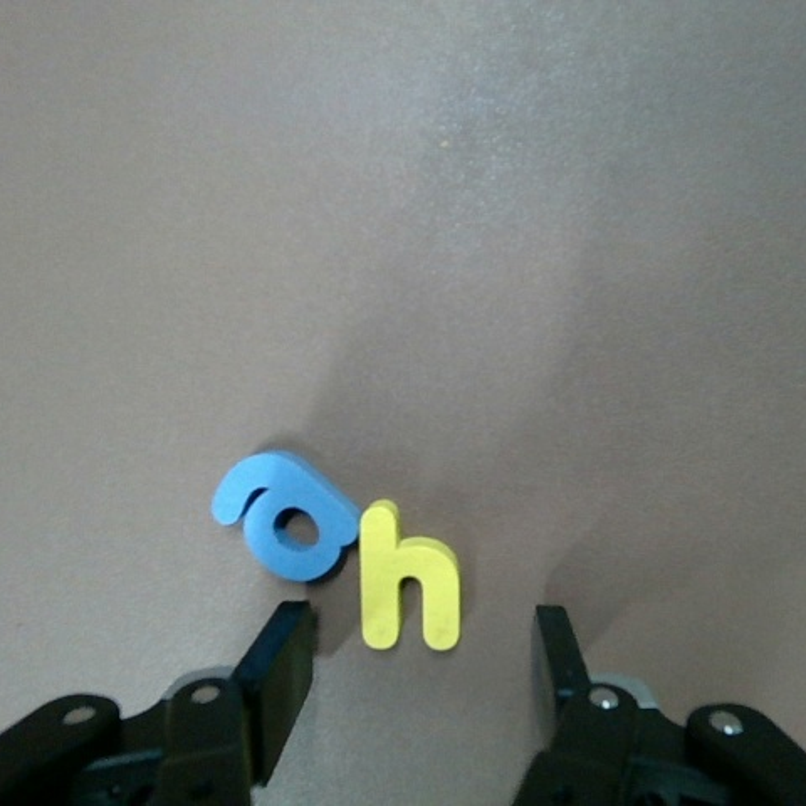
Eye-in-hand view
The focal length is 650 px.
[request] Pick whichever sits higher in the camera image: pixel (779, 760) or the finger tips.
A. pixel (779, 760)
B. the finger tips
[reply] B.
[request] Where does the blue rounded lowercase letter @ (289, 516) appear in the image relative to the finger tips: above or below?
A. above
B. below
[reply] A.
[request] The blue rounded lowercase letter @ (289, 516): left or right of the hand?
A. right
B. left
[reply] B.
